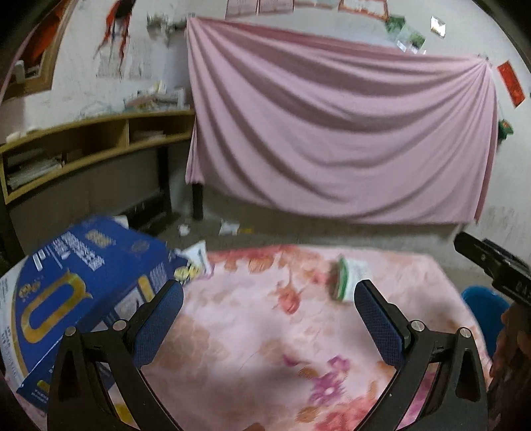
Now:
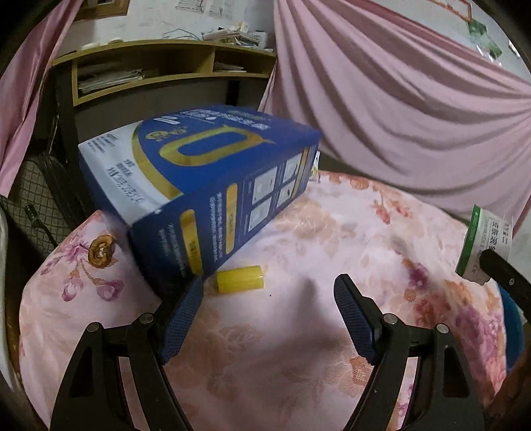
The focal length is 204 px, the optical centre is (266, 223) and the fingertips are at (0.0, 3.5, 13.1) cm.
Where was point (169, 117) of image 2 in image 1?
[41, 254]
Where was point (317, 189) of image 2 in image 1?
[198, 294]
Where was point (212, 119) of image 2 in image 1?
[65, 258]
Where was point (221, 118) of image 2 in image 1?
[72, 255]
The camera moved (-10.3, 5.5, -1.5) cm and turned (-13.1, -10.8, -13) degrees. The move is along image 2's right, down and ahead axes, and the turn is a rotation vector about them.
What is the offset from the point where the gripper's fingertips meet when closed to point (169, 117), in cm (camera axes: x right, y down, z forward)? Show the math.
In image 1: (41, 254)
Lens distortion: too large to triangulate
Depth by eye ≈ 14.9 cm
Right of the camera ≈ -8.6 cm
Down from the camera ≈ -9.5 cm
From the fingertips = (right, down, depth) − fingertips = (-8.6, -9.5, 14.9) − (0.0, 3.5, 13.1) = (-8.6, -13.0, 1.8) cm
If I closed now, would that point be between the fingertips? no
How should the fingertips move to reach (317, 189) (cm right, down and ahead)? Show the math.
In image 1: (198, 294)
Lens distortion: too large to triangulate
Depth by eye ≈ 23.4 cm
Right of the camera ≈ 6.0 cm
Down from the camera ≈ -4.0 cm
From the fingertips = (right, down, depth) − fingertips = (6.0, -4.0, 23.4) − (0.0, 3.5, 13.1) = (6.0, -7.5, 10.3) cm
If I closed now, would that point be between the fingertips? no
